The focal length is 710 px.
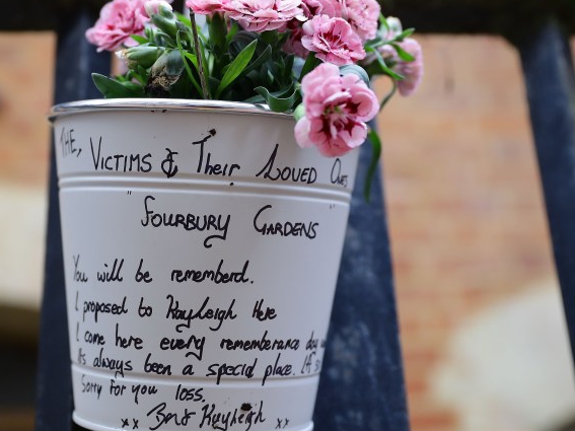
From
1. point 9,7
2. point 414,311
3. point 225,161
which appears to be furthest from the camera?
point 414,311

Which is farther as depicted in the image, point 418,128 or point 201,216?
point 418,128

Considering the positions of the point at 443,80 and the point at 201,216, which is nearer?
the point at 201,216

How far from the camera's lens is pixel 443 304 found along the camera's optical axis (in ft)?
7.00

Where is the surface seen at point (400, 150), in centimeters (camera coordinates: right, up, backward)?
(35, 20, -223)

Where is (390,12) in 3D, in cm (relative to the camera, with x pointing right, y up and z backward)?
(9, 18, -65)

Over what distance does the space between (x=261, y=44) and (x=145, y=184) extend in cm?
14

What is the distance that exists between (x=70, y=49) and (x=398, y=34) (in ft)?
0.90

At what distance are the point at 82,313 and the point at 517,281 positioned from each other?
1.85m

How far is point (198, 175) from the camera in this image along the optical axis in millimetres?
484

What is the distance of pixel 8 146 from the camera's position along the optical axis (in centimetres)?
210

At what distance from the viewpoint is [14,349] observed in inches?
89.5

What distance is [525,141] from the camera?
226 centimetres

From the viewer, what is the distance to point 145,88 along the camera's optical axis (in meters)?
0.52

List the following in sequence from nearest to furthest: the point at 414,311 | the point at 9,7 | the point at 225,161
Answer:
the point at 225,161
the point at 9,7
the point at 414,311

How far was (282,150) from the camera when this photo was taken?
491 mm

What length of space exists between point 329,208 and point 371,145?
120mm

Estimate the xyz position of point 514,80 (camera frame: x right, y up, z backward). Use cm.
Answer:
(72, 43, -233)

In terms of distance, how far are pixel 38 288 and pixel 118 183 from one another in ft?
5.36

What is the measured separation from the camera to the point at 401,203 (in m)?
2.18

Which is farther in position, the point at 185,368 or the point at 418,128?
the point at 418,128

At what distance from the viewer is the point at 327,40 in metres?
0.48

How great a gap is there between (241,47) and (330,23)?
83 mm
